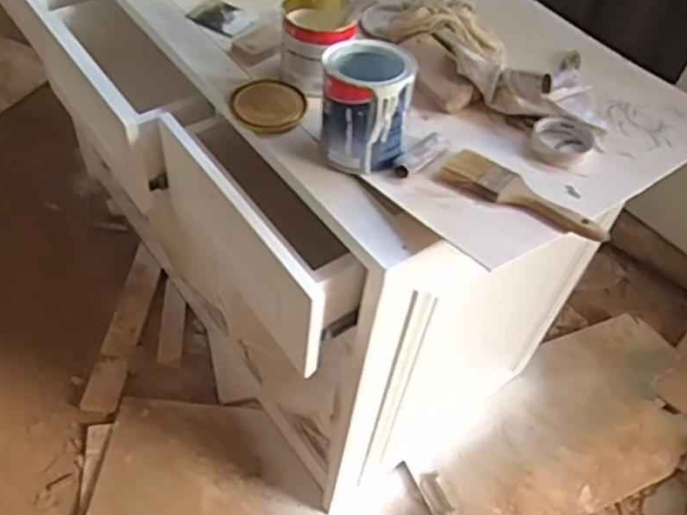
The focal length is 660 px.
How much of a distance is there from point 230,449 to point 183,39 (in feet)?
2.92

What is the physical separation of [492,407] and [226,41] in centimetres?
102.9

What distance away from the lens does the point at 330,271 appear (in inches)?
34.75

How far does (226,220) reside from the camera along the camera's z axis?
0.86m

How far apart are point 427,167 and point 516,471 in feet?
3.08

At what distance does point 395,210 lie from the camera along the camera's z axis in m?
0.80

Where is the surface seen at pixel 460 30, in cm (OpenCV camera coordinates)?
(17.9, -35.0, 100.6)

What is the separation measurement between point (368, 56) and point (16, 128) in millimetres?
1589

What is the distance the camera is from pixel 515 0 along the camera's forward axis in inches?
45.41

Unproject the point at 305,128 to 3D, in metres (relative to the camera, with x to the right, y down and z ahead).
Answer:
(-0.052, -0.174, 0.883)

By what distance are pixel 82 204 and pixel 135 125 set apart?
1081 millimetres

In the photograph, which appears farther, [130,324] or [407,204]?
[130,324]

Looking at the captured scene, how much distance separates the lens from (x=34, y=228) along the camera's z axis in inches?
72.64

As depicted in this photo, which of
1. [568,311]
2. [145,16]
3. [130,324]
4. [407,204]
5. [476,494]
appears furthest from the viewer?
[568,311]

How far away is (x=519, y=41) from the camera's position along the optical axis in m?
1.12

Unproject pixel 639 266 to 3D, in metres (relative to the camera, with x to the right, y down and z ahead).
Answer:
(0.849, 0.026, 1.909)

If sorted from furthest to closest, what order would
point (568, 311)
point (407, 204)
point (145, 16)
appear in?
point (568, 311)
point (145, 16)
point (407, 204)

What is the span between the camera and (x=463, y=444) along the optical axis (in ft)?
4.95

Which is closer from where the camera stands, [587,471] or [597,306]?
[587,471]

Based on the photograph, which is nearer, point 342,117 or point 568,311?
point 342,117

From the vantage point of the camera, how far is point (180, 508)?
4.499 ft

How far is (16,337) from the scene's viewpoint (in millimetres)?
1639

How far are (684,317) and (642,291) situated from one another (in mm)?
128
